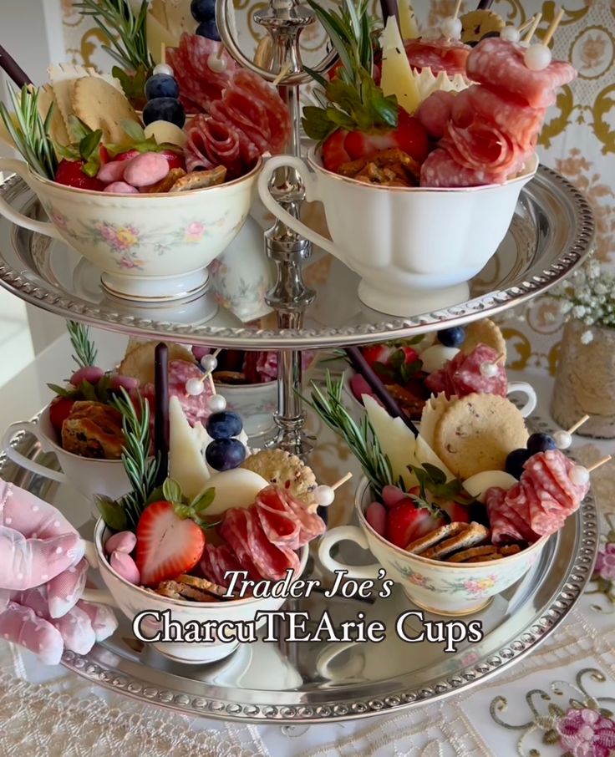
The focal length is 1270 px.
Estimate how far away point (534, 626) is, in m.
0.616
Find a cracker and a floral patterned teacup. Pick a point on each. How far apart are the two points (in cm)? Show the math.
Cracker: pixel (479, 434), depth ≈ 62.9 cm
Floral patterned teacup: pixel (427, 572), depth ≈ 58.9 cm
Difference across the image ≈ 6.9 cm
Depth difference = 62.9 - 58.9 = 4.0 cm
Straight-line distance = √(difference across the image² + depth difference²) = √(6.9² + 4.0²) = 8.0 cm
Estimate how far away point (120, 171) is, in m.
0.562
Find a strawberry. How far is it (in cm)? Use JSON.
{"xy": [166, 544], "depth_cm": 58.3}
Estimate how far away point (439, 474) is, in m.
0.618
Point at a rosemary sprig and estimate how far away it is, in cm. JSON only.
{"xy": [133, 466], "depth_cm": 60.5}
